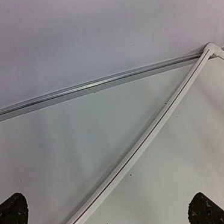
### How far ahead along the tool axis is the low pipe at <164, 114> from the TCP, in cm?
37.3 centimeters

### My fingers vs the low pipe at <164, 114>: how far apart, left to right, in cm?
right 13.1 centimeters

